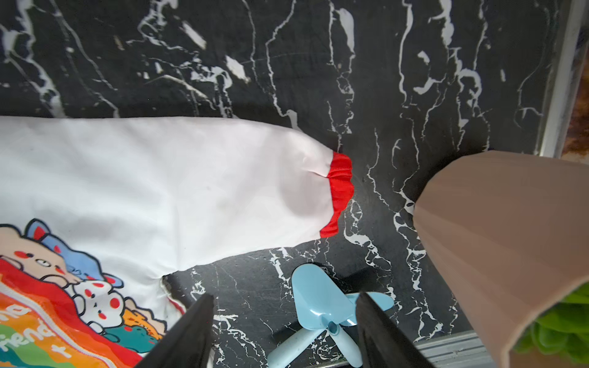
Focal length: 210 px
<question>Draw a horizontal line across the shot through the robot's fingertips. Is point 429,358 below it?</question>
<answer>yes</answer>
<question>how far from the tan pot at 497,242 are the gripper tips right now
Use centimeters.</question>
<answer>14.1</answer>
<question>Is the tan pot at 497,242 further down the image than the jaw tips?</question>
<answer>no</answer>
